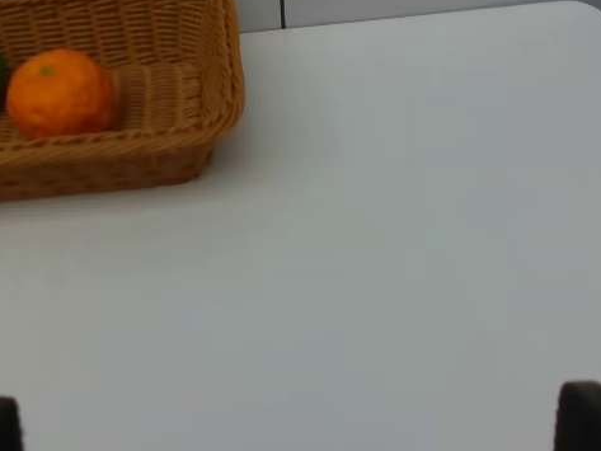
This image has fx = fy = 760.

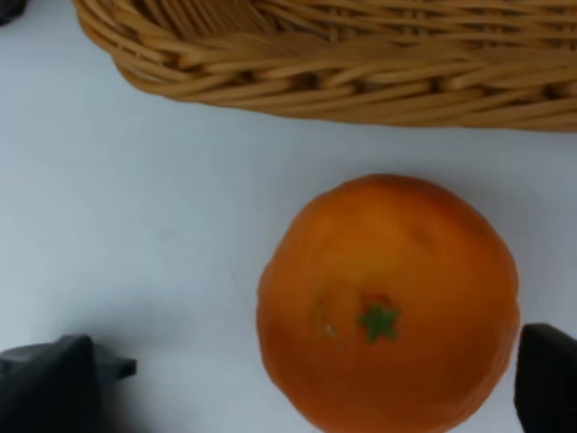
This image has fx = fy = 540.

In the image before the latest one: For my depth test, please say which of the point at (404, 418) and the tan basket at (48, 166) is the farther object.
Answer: The tan basket at (48, 166).
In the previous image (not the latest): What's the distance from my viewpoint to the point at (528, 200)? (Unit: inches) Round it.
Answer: ~20 in.
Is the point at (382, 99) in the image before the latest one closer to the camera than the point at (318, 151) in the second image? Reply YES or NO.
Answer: NO.
